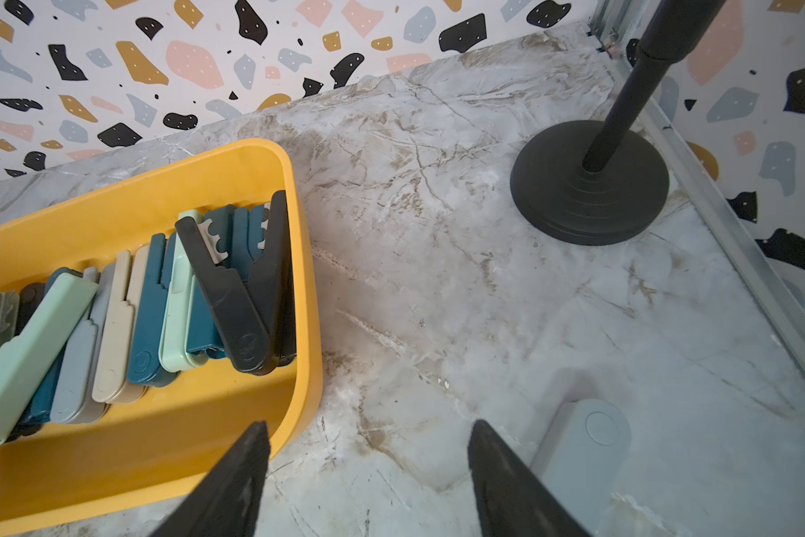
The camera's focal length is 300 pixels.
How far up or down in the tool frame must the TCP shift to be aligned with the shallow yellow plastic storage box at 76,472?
Down: 17.4 cm.
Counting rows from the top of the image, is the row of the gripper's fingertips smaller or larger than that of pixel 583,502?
Smaller.
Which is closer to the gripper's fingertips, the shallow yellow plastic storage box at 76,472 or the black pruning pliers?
The black pruning pliers.
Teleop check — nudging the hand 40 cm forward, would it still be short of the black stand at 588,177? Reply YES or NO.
NO.
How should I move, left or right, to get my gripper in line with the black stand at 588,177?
Right.
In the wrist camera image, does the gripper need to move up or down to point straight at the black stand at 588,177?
Up.
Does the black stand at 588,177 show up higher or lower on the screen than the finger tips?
Higher.
